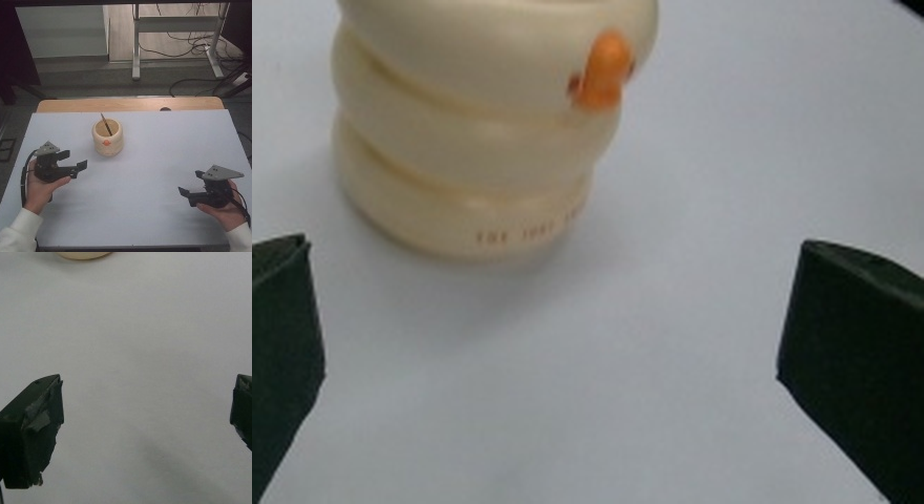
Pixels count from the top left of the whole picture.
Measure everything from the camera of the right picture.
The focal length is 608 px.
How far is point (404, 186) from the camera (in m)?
0.201
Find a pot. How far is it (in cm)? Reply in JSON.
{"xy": [486, 122], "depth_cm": 17.5}
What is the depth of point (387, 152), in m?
0.192
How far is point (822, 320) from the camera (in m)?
0.093
